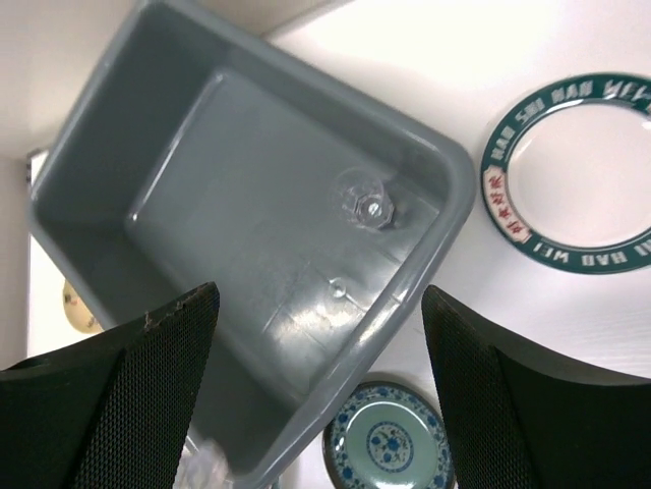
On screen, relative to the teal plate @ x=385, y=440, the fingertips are higher.
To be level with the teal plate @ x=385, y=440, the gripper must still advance 3.6cm.
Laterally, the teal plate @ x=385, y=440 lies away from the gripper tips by 6.2cm right.
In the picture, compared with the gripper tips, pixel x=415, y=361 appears lower.
